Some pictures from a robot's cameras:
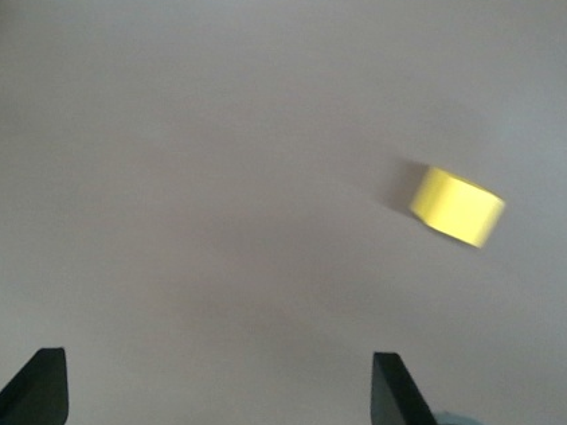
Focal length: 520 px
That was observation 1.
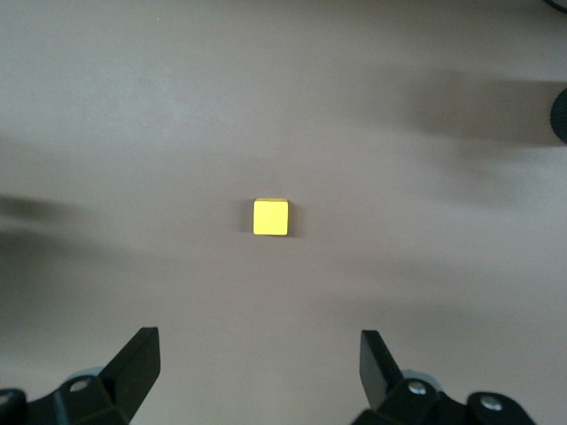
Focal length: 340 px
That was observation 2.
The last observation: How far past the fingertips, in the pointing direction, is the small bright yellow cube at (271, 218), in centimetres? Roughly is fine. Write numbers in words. Thirty-four centimetres.
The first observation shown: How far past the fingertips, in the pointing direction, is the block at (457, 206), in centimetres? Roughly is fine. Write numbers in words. Thirty centimetres.
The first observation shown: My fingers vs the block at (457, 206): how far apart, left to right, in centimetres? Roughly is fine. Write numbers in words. Nineteen centimetres right.
